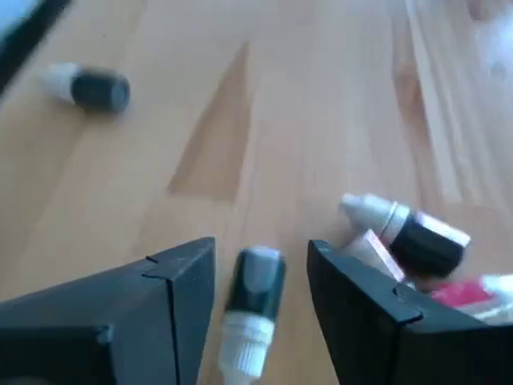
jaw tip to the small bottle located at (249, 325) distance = 27 mm
